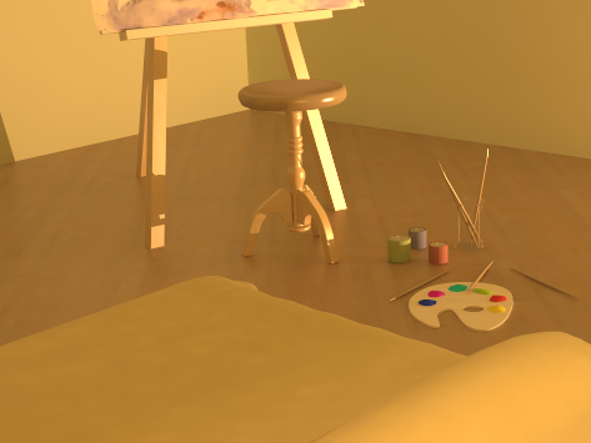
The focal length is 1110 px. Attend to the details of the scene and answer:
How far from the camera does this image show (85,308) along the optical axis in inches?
128

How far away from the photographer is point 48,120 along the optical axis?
17.3 ft

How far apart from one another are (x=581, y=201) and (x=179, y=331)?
100 inches

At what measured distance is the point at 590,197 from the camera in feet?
13.6

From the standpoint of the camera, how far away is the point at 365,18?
5440mm

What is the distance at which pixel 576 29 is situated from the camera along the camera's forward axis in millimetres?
4639

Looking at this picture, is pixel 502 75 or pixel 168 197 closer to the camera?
pixel 168 197

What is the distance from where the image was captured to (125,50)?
5.51 meters

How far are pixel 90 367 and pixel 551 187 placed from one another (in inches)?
114

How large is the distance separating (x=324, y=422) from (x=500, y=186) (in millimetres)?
2935

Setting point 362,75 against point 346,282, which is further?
point 362,75

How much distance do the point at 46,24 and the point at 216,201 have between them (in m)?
1.47

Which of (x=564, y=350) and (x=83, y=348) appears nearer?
(x=564, y=350)

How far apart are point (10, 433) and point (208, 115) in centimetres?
449

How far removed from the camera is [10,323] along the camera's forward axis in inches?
124

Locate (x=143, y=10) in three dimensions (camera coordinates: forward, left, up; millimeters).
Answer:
(3665, 508, 704)

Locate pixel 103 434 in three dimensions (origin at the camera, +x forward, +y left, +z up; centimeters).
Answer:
(156, 27, -30)

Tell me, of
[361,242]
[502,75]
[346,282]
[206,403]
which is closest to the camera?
[206,403]

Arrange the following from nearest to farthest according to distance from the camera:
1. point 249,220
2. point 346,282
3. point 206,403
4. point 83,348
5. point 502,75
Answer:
1. point 206,403
2. point 83,348
3. point 346,282
4. point 249,220
5. point 502,75

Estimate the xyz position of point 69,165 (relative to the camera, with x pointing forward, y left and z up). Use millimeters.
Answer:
(5045, 1032, 257)

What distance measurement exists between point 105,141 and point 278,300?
365 cm

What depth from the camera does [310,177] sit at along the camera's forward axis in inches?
182

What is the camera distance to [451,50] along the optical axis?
16.8 ft
